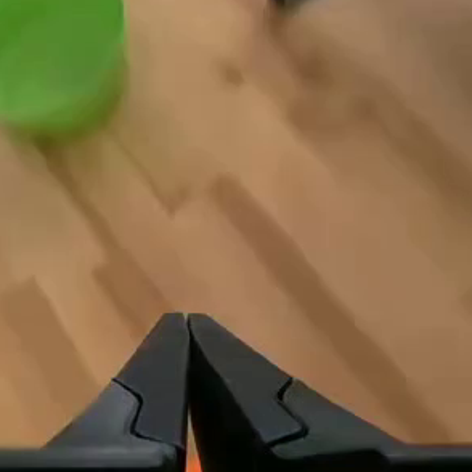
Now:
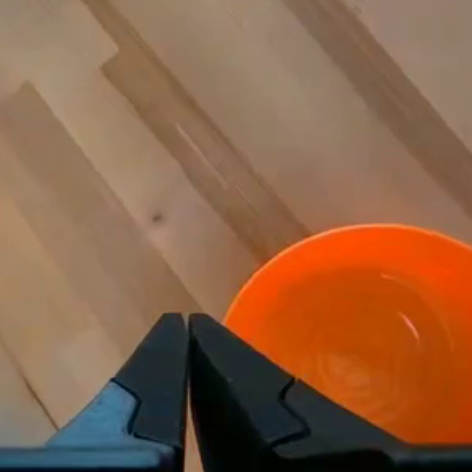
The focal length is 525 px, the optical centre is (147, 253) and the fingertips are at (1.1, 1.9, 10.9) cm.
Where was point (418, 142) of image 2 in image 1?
[343, 346]
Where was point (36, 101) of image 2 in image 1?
[37, 292]
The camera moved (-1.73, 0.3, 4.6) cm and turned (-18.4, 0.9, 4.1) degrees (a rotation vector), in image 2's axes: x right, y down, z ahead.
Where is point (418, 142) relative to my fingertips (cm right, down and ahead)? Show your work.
Match in image 1: (343, 346)
Lens distortion: small
With the camera's turn undone = (343, 346) rotated by (18.4, -0.9, -4.1) degrees = (334, 162)
Parallax in x = 334 - 418 = -84 px
Pixels from centre = 334 - 147 = 187 px
Depth = (focal length * move right - pixels from centre * move ahead) / parallax = (525 * (-1.73) - 187 * 4.6) / (-84) = (-908.25 - 860.2) / (-84) = -1768.45 / (-84) = 21.1 cm
Right of the camera = (x - centre x) * depth / focal length = (418 - 147) * 21.1 / 525 = 10.9 cm
Down from the camera = (y - centre y) * depth / focal length = (142 - 253) * 21.1 / 525 = -4.5 cm
From the fingertips = (right, down, depth) - fingertips = (10.9, -4.5, 21.1) - (1.1, 1.9, 10.9) = (9.8, -6.4, 10.2) cm
Is that point where the fingertips would close? no
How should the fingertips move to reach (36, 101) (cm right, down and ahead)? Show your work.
Match in image 1: (37, 292)
Lens distortion: small
With the camera's turn undone = (37, 292) rotated by (18.4, -0.9, -4.1) degrees = (22, 129)
Parallax in y = 129 - 101 = 28 px
Pixels from centre = 129 - 253 = -124 px
Depth = (focal length * move down - pixels from centre * move ahead) / parallax = (525 * 0.3 - (-124) * 4.6) / 28 = (157.5 - (-570.4)) / 28 = 727.9 / 28 = 26.0 cm
Right of the camera = (x - centre x) * depth / focal length = (36 - 147) * 26.0 / 525 = -5.5 cm
Down from the camera = (y - centre y) * depth / focal length = (101 - 253) * 26.0 / 525 = -7.5 cm
From the fingertips = (right, down, depth) - fingertips = (-5.5, -7.5, 26.0) - (1.1, 1.9, 10.9) = (-6.6, -9.4, 15.1) cm
Is that point where the fingertips would close? no
